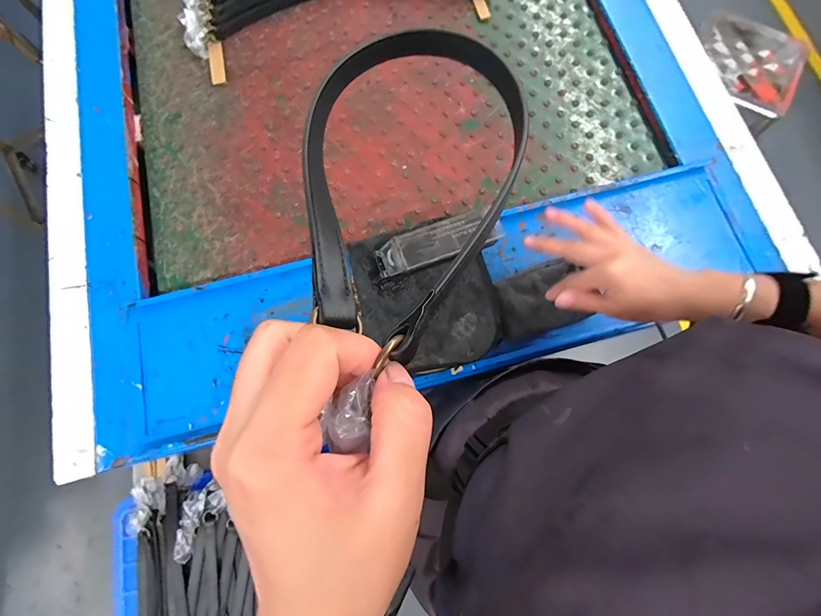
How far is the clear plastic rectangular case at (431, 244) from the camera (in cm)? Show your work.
Edges: (377, 262), (496, 222)
Real size: about 14.7 cm
Size in the image = sqrt((496 - 377)^2 + (262 - 222)^2) = 126 px
Focal length: about 360 px
Depth = focal length * real size / size in the image = 360 * 14.7 / 126 = 42.0 cm
